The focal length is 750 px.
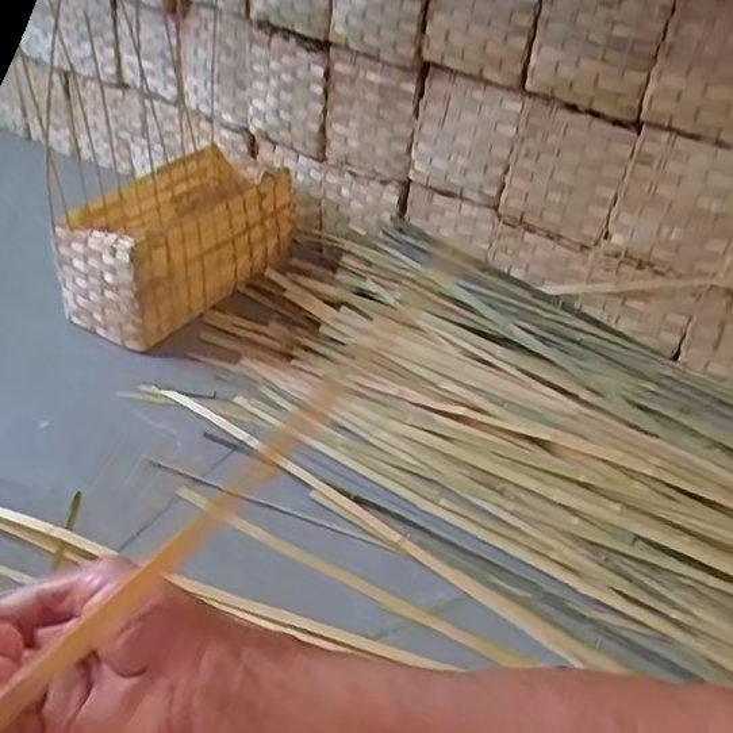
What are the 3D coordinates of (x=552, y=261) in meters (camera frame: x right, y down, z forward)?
(0.329, -0.185, 1.329)

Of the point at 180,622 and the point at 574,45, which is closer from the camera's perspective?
the point at 180,622

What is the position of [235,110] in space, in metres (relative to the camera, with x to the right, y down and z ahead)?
(-0.276, -0.541, 1.589)

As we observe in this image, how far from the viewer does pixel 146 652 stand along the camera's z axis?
0.299 metres

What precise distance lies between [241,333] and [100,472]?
1.282ft

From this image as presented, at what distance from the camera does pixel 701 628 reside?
933mm

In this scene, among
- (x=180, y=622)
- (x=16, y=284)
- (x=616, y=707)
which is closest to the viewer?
(x=616, y=707)

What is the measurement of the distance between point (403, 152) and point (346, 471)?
0.638 metres

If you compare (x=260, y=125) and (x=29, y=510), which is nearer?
(x=29, y=510)

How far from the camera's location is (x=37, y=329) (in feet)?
4.413

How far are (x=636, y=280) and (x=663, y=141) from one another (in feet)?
0.735

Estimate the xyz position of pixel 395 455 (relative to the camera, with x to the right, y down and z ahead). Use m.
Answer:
(0.044, 0.134, 1.140)

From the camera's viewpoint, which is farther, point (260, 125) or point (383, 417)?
point (260, 125)

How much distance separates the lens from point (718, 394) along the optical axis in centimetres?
118.2

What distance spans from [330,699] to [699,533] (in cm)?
88.2

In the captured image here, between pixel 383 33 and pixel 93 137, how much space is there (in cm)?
86.9

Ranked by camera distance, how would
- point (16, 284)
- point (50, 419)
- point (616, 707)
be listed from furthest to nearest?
point (16, 284), point (50, 419), point (616, 707)

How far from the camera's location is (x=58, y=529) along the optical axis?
98.2 cm

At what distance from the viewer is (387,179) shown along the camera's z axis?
1454 millimetres

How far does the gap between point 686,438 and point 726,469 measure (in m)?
0.070

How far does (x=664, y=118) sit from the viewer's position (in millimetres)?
1224

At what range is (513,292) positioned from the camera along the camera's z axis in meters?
1.348

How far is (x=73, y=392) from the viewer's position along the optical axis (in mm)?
1219
